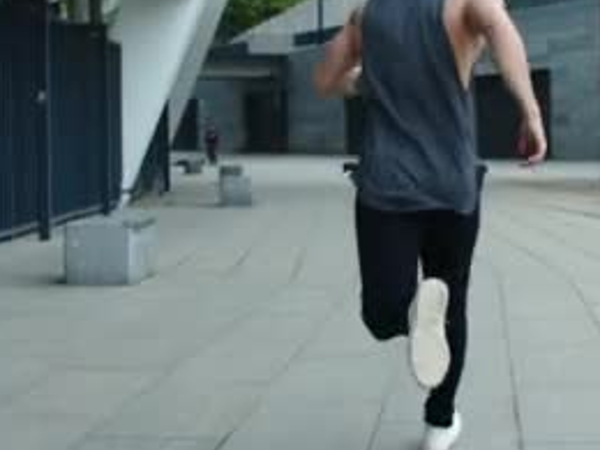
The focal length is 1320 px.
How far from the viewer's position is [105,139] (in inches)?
753

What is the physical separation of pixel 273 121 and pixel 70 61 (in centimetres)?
5484

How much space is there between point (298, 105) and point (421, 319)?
63.8 metres

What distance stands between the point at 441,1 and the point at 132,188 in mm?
17815

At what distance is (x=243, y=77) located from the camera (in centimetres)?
6735

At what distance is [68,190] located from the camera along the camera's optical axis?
17.5 metres

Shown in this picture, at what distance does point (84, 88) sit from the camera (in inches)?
718

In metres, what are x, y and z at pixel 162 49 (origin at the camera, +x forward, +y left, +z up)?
(21.57, 2.25, 2.88)

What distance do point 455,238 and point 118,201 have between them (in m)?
16.5

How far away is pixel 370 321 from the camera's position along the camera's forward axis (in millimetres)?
4633

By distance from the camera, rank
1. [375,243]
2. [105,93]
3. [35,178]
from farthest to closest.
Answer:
1. [105,93]
2. [35,178]
3. [375,243]

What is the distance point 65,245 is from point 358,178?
21.5ft

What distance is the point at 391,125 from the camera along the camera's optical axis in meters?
4.55

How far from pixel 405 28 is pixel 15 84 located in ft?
35.1

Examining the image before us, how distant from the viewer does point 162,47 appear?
21.6 meters

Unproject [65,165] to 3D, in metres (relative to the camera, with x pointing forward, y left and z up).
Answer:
(17.38, 3.07, 0.79)

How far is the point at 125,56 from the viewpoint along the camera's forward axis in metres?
21.6

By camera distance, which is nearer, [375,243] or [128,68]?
[375,243]

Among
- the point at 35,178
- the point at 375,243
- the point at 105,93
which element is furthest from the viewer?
the point at 105,93

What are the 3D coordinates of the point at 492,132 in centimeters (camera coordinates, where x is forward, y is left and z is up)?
(5157, -760, 364)

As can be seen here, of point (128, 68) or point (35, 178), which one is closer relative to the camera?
point (35, 178)

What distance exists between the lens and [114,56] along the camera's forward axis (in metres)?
20.5
